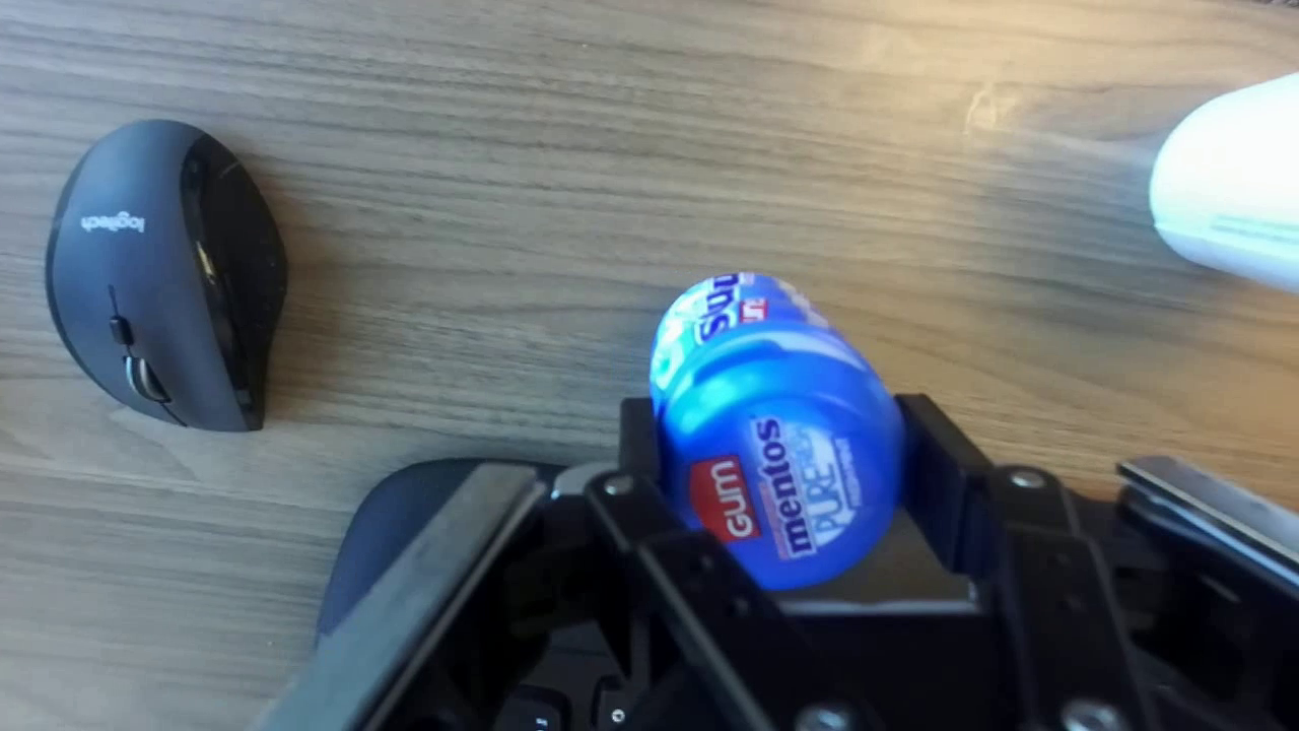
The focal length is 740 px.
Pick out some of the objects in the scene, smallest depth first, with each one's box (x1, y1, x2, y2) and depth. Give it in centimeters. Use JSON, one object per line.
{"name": "white plastic bottle", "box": [1150, 73, 1299, 291], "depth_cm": 21.8}
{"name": "black computer mouse", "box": [46, 120, 287, 431], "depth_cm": 23.0}
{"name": "black keyboard", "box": [493, 624, 631, 731], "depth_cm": 26.7}
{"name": "black computer mouse", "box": [317, 458, 564, 642], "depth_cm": 26.8}

